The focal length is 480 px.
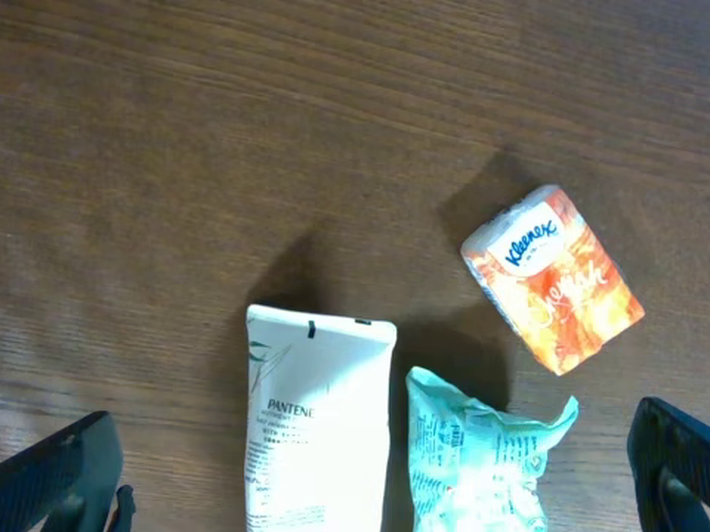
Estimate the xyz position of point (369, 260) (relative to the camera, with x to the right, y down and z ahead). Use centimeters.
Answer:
(0.7, -0.3, 23.4)

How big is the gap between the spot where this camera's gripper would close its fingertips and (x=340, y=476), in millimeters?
126

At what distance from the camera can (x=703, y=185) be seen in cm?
24.5

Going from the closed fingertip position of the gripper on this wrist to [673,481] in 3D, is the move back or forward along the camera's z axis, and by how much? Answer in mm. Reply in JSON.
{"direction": "back", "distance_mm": 22}

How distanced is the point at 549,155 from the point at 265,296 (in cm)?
15.5

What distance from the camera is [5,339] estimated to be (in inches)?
8.76

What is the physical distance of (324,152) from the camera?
0.741 ft

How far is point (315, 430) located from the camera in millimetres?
202

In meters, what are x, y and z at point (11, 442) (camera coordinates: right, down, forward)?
(-0.163, 0.084, 0.229)

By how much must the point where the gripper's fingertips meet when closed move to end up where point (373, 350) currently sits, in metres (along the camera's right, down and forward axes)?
(0.007, 0.001, 0.103)

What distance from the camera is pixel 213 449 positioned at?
0.781ft

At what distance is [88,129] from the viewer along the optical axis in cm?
21.5

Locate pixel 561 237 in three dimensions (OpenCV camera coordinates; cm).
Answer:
(9.3, -1.3, 21.3)

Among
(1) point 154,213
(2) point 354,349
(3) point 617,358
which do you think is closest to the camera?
(2) point 354,349

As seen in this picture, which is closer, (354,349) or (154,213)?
(354,349)

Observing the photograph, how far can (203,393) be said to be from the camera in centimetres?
23.4

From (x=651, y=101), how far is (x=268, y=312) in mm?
216

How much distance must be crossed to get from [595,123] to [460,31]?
0.081 m

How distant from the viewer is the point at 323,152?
0.226 meters

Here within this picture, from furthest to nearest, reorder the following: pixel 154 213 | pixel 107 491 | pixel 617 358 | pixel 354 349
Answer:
pixel 617 358 > pixel 154 213 > pixel 354 349 > pixel 107 491

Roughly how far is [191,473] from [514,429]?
157 mm

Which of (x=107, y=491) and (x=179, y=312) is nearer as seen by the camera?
(x=107, y=491)

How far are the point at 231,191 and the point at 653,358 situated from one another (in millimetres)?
236

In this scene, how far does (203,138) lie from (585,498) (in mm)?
274

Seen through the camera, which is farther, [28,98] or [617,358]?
[617,358]

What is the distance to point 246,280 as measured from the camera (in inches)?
9.03

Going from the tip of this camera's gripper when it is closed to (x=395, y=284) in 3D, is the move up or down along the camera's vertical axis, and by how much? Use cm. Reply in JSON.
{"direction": "up", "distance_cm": 2.5}
